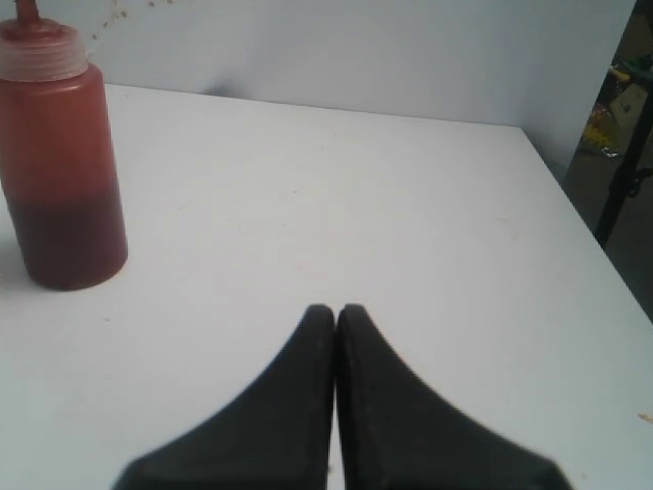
does pixel (208, 264) exceed 50 centimetres in distance from the camera
Write 1 for yes and 0 for no.
=> 0
i need the depth for pixel (165, 37)
Tell me briefly.
=> Measured from the camera, pixel (165, 37) is 67.3 centimetres away.
Please tell me whether pixel (594, 399) or pixel (446, 83) is farther from the camera. Tell me briefly.
=> Between pixel (594, 399) and pixel (446, 83), the object deeper in the scene is pixel (446, 83).
In this picture, how far from the camera is pixel (139, 39)? Tell me briefly.
=> In camera coordinates, pixel (139, 39) has a depth of 67.5 centimetres.
Of the two, pixel (513, 31) and pixel (90, 218), which one is farther back? Tell me briefly.
=> In this photo, of pixel (513, 31) and pixel (90, 218), the more distant one is pixel (513, 31).
What is the Euclidean distance between pixel (208, 264) and pixel (165, 37)? Tell me briefly.
=> Between pixel (208, 264) and pixel (165, 37), the distance is 40.1 centimetres.
Find the real distance, not the image one, between pixel (594, 399) and pixel (139, 39). Tell me briefly.
=> The actual distance between pixel (594, 399) and pixel (139, 39) is close to 65.5 centimetres.
